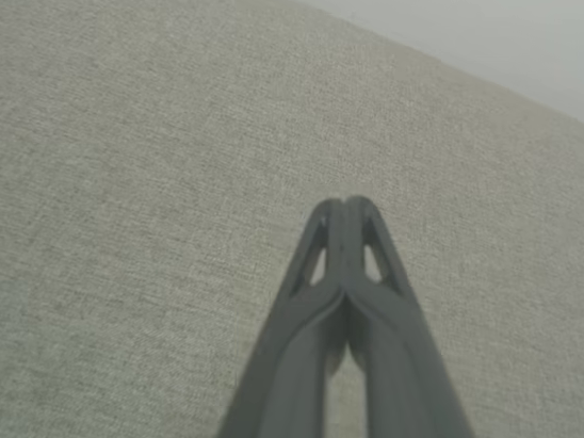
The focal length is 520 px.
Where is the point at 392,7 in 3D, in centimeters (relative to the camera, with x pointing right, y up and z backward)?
(11.6, 24.7, -58.3)

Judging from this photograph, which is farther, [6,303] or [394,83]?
[394,83]

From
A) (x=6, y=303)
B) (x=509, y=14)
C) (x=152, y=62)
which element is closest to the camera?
(x=6, y=303)

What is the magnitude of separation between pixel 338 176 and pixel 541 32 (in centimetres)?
43.6

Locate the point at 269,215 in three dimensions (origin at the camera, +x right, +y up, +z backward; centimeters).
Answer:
(-1.0, 0.2, -24.8)

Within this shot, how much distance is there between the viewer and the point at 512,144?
1.191 feet

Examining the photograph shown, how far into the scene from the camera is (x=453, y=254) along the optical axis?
0.870 ft

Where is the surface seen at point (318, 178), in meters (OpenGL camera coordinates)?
(0.014, 0.022, -0.274)

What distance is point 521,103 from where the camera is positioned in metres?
0.433

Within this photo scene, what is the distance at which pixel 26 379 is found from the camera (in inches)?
7.15

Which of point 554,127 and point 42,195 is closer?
point 42,195

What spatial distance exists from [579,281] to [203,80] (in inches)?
9.56

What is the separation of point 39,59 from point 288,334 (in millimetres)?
257

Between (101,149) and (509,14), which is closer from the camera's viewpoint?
(101,149)

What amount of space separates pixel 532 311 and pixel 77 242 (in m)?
0.210

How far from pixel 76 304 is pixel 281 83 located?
0.596ft

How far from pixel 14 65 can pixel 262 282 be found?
165mm

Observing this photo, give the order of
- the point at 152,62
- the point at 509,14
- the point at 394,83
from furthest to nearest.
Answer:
the point at 509,14
the point at 394,83
the point at 152,62

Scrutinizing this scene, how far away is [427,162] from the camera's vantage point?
312mm

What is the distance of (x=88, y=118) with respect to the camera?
10.09 inches

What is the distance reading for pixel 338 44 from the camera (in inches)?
15.46

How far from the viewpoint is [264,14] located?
0.389 meters

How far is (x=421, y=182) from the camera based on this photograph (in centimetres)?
29.7
